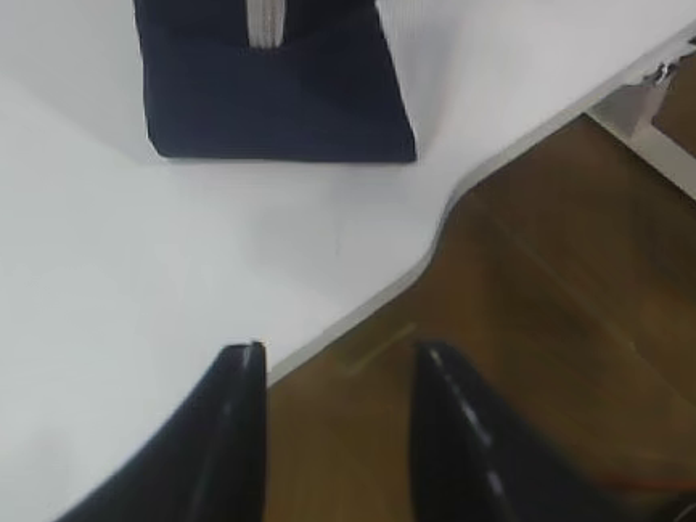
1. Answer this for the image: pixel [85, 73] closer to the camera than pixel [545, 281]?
Yes.
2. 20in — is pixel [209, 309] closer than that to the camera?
Yes.
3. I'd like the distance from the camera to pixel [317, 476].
44.5in.
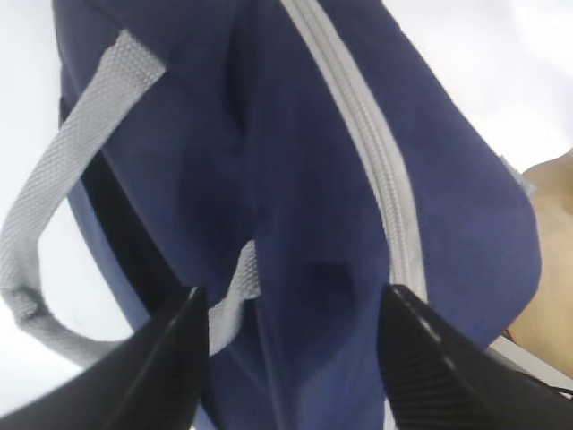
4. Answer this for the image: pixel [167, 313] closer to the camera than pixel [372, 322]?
Yes.
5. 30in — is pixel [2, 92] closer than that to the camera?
Yes.
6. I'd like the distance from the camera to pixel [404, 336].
3.9in.
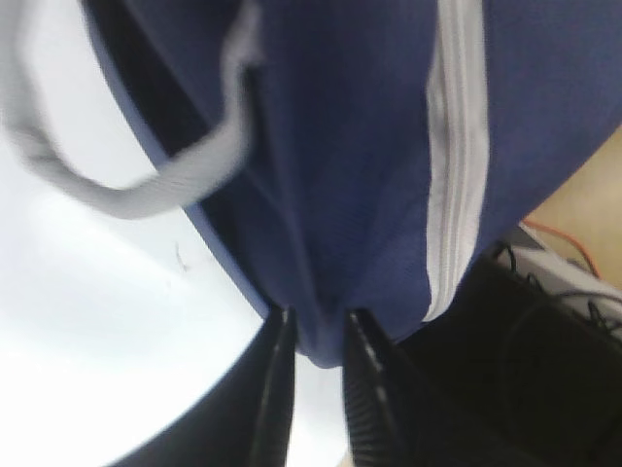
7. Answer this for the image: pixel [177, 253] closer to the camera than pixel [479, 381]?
Yes.
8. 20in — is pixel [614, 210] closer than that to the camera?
No.
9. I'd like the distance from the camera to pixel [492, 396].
27.3in.
